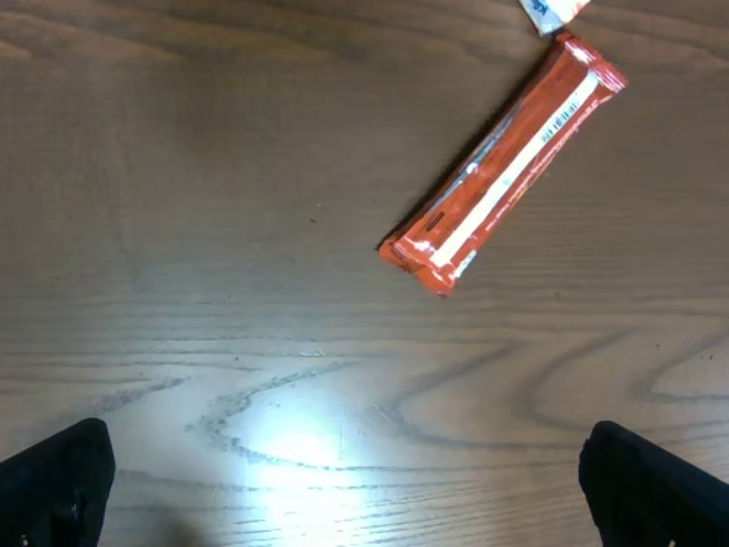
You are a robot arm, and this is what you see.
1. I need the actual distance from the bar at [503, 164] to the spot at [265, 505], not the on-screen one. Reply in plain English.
Taking depth into account, the bar at [503, 164] and the spot at [265, 505] are 25.6 cm apart.
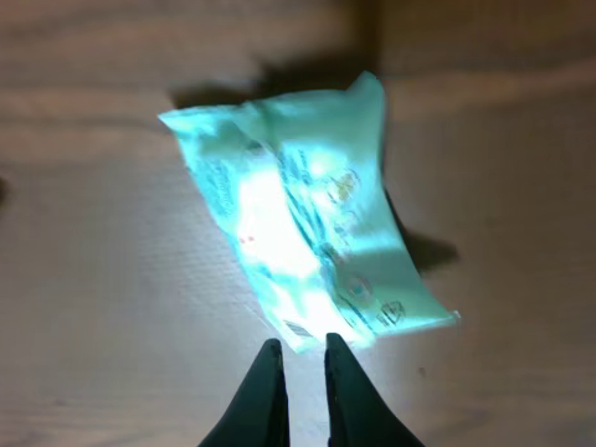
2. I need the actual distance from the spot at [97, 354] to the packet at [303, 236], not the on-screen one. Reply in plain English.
Taking depth into account, the spot at [97, 354] and the packet at [303, 236] are 15.4 cm apart.
